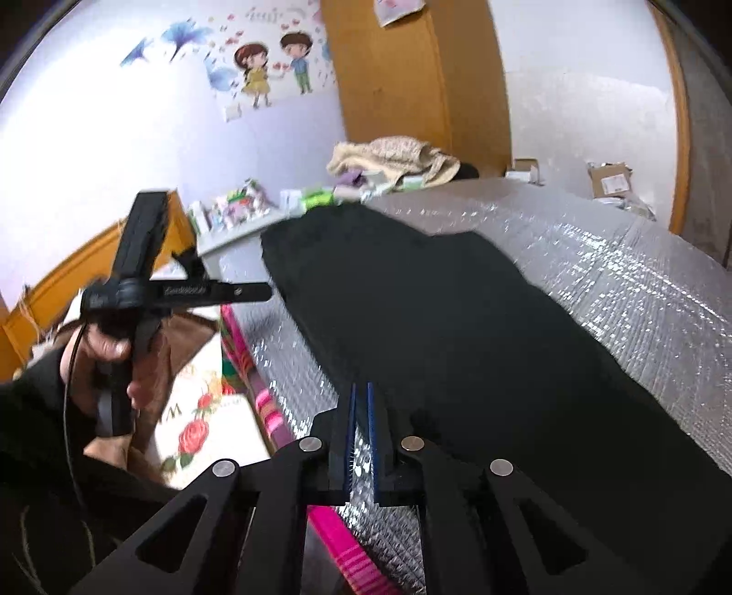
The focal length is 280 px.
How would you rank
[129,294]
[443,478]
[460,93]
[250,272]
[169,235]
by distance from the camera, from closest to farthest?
[443,478]
[129,294]
[250,272]
[460,93]
[169,235]

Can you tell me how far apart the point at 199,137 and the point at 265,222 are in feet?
2.369

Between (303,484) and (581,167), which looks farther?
(581,167)

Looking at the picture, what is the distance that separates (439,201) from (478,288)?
0.326 meters

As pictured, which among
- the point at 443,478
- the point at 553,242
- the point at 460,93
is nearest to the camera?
the point at 443,478

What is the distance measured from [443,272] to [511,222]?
207 mm

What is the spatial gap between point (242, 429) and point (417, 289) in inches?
18.23

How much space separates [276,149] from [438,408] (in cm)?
164.5

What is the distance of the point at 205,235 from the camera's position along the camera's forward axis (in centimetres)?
114.3

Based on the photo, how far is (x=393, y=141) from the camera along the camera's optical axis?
36.98 inches

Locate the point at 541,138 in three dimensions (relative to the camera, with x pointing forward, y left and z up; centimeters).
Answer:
(103.4, -91.7, 91.0)

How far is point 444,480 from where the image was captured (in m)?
0.061

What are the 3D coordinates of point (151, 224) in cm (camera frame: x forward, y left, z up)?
(16.5, 16.5, 7.0)

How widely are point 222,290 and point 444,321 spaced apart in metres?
0.172

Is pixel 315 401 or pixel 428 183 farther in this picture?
pixel 428 183

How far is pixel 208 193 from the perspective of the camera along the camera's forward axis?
4.133 feet

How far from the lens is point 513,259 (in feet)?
0.907

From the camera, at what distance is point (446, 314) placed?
0.207 meters

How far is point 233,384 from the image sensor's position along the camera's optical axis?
44.0 cm

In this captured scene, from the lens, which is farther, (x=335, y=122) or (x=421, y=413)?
(x=335, y=122)

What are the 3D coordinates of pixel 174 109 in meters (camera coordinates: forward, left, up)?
(0.922, 0.993, 1.073)

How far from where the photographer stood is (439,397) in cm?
15.4

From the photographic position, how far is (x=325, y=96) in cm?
132.3
